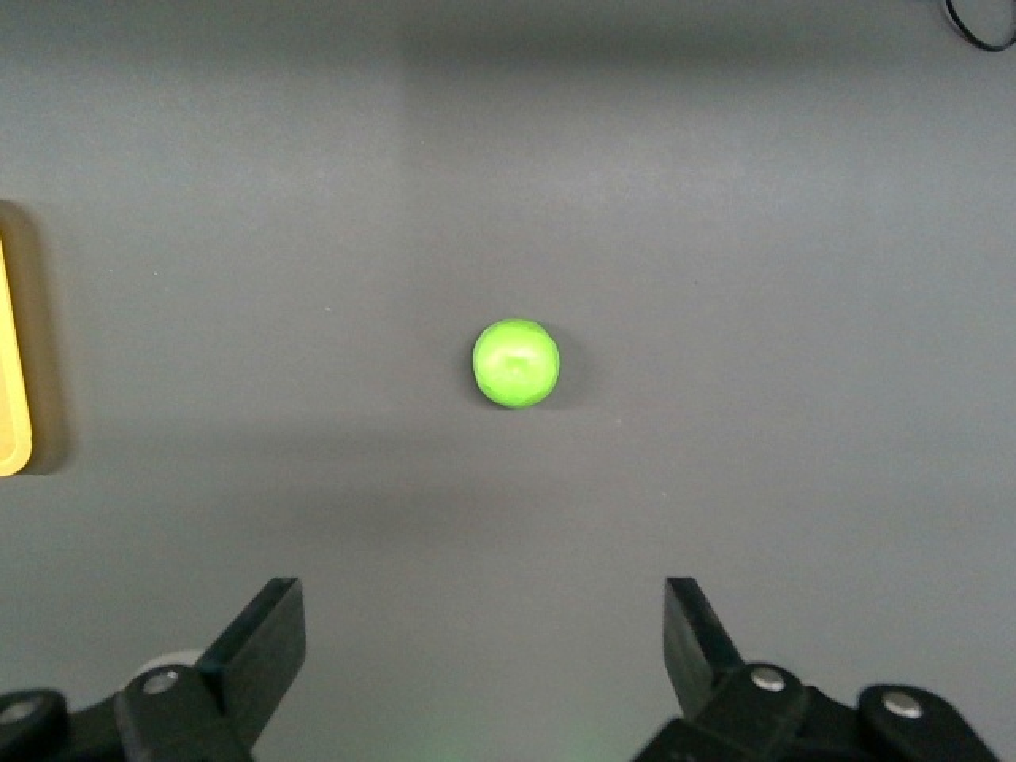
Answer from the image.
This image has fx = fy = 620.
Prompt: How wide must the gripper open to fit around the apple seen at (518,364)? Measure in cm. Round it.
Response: 8 cm

